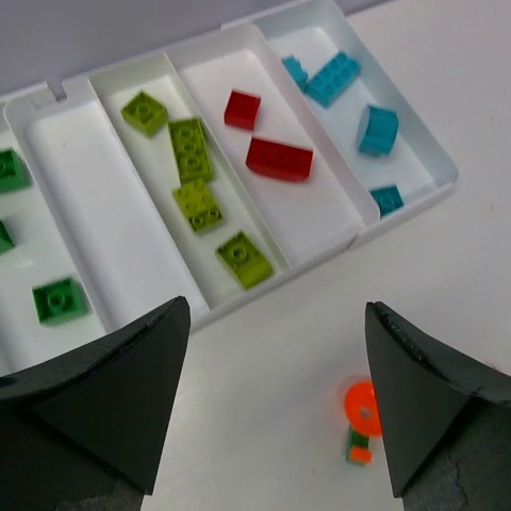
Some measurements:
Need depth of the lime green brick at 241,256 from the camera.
About 0.381 m.

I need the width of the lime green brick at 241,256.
roughly 0.031 m

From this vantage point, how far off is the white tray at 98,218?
Approximately 0.391 m.

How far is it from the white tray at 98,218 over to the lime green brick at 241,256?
0.141 m or so.

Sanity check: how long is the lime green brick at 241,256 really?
Somewhere around 0.048 m.

